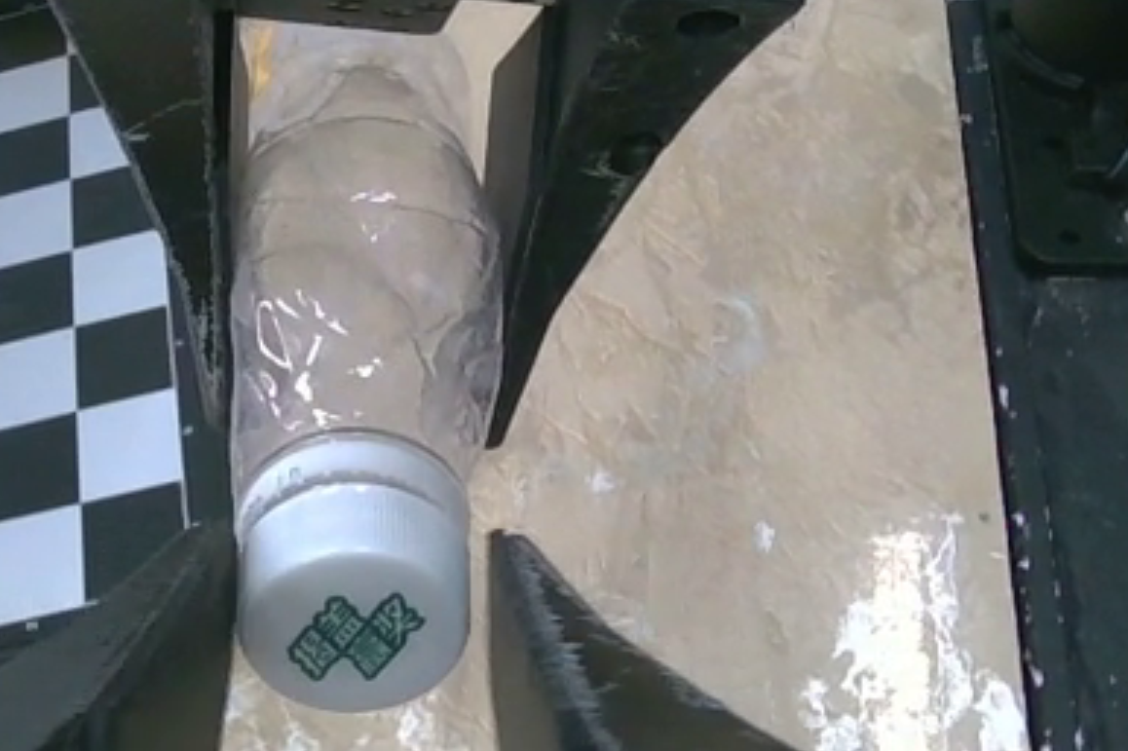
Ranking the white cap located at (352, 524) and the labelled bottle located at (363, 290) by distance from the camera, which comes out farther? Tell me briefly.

The labelled bottle.

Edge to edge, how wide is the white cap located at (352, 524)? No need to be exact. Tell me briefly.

About 0.03 m, judging by the image.

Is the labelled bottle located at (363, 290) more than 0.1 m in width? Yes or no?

No.

